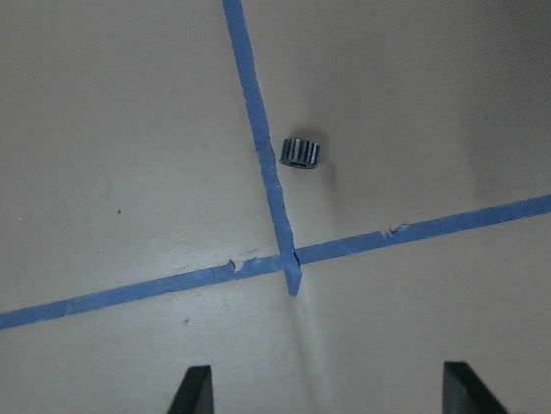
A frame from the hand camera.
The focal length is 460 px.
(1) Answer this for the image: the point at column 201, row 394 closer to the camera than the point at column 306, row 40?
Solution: yes
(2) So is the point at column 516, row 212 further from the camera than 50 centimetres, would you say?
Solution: no
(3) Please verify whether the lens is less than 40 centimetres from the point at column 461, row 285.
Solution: yes
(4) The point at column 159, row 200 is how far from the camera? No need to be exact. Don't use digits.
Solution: twenty-eight centimetres
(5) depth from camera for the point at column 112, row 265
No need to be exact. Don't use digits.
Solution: twenty-eight centimetres
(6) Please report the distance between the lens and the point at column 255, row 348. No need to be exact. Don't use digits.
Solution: twenty-eight centimetres
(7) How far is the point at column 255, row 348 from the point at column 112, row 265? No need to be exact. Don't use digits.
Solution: ten centimetres
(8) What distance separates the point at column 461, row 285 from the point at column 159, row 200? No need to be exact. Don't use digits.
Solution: eighteen centimetres
